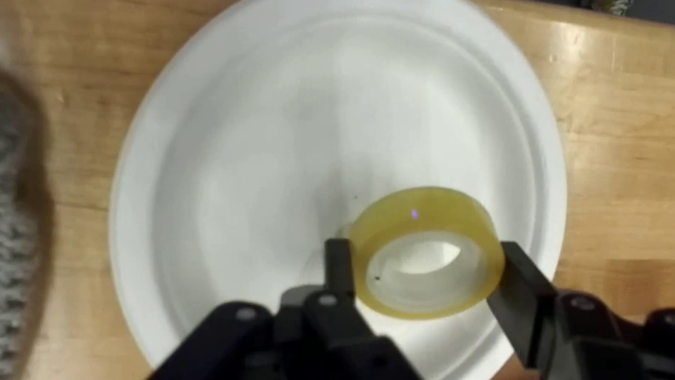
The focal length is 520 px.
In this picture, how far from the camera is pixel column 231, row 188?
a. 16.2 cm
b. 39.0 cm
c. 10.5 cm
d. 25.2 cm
a. 16.2 cm
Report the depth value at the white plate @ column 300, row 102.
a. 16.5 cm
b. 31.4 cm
a. 16.5 cm
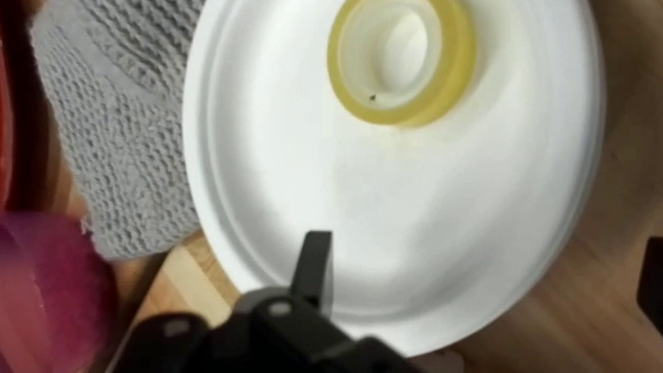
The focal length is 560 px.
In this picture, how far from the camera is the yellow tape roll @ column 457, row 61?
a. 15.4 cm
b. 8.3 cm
a. 15.4 cm
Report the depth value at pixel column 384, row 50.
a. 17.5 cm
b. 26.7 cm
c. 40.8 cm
a. 17.5 cm
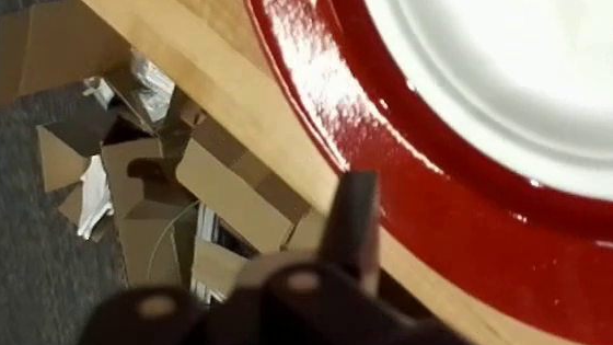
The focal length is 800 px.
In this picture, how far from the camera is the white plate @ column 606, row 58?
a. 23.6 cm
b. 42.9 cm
a. 23.6 cm
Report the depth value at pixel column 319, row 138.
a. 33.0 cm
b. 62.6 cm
a. 33.0 cm
